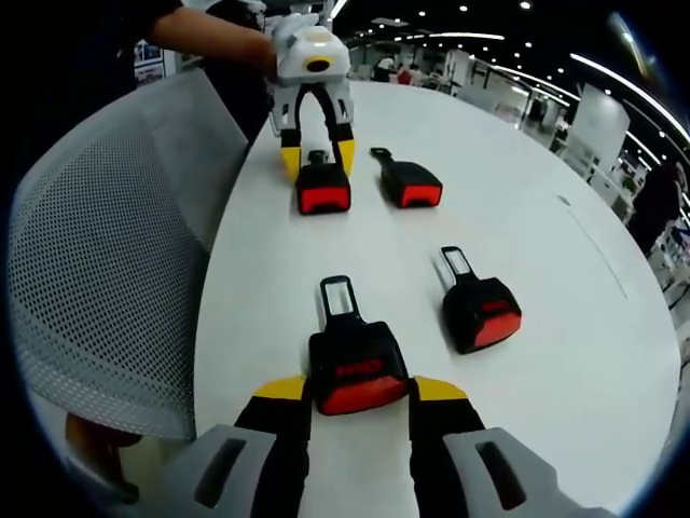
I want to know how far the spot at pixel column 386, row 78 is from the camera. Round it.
386 centimeters
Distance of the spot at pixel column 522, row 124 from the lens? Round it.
331 centimeters
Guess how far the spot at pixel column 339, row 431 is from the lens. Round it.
11 centimeters
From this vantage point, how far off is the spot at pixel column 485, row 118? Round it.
76 centimeters
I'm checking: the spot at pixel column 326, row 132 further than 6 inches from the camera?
yes
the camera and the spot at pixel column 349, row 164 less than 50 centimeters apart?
yes
